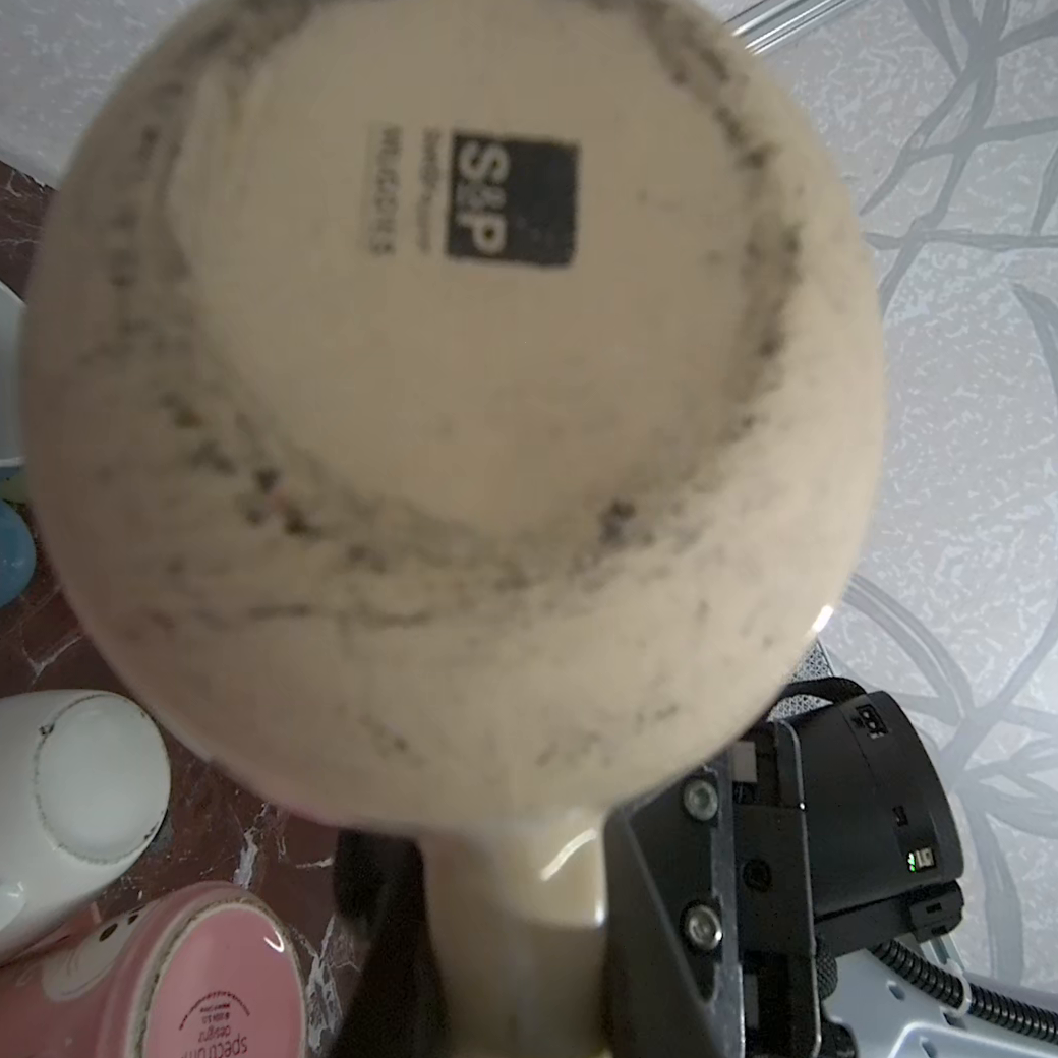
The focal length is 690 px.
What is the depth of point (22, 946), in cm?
21.4
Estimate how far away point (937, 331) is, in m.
0.66
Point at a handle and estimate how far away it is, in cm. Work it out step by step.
Location: (520, 925)
Endpoints: (434, 953), (605, 944)
Size in pixels = √((605 - 434)² + (953 - 944)²) = 171 px
Actual size ≈ 1.7 cm
Distance from the camera = focal length · actual size / size in pixels = 690 · 1.7 / 171 = 6.9 cm
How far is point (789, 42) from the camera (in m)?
0.71
